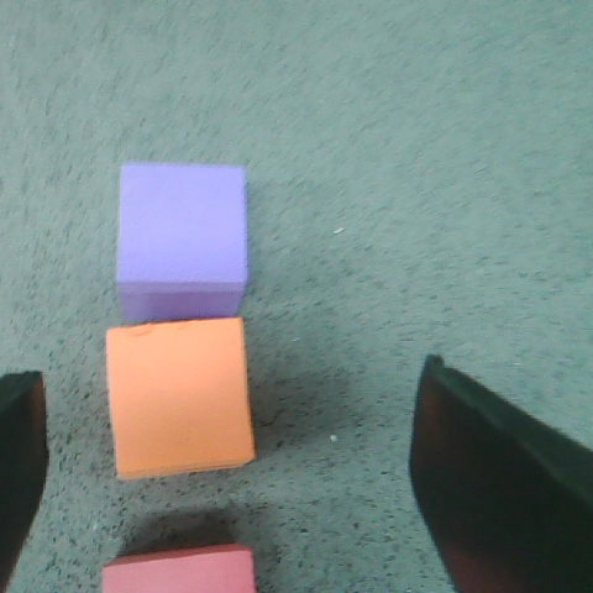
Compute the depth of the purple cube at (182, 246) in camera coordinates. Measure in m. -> 0.284
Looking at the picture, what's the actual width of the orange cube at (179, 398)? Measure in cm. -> 5.8
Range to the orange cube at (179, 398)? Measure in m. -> 0.259
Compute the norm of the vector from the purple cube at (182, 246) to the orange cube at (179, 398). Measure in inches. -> 2.8
